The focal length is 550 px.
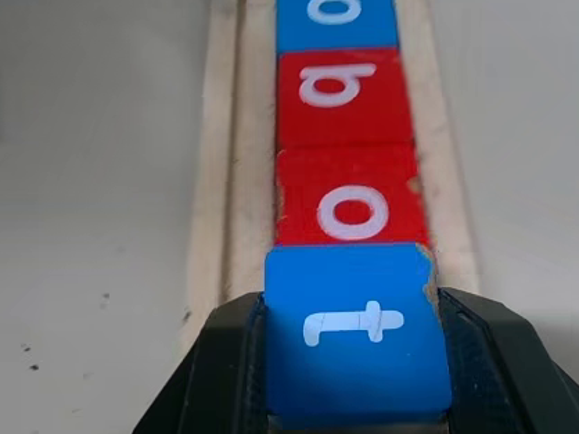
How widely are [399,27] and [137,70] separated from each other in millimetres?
71

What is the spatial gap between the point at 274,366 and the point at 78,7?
13.4 centimetres

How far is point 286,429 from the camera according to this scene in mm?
95

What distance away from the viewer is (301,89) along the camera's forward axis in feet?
0.440

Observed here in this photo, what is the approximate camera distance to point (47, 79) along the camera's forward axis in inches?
6.05

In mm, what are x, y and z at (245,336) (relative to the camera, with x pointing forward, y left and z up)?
(78, 6, -17)

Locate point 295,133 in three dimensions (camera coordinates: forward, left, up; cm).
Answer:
(12.7, -0.2, 1.9)

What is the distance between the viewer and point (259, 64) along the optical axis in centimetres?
14.4

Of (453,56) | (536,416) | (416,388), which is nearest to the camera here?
(536,416)

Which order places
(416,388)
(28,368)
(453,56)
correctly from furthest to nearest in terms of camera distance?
(453,56) → (28,368) → (416,388)

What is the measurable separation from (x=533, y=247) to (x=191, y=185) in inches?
2.99

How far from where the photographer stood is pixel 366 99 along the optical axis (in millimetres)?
131

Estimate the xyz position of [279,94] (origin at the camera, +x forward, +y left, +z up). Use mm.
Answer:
(134, 2, 29)

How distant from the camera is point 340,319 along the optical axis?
3.48 inches

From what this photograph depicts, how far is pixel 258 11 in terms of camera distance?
0.511 feet

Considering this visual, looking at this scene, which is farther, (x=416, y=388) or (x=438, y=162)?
(x=438, y=162)

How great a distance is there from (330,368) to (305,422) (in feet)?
0.033

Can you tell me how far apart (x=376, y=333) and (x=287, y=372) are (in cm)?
1.6

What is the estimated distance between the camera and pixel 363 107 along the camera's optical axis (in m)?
0.130

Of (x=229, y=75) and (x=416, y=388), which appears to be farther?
(x=229, y=75)

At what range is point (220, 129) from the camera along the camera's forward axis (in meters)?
0.134
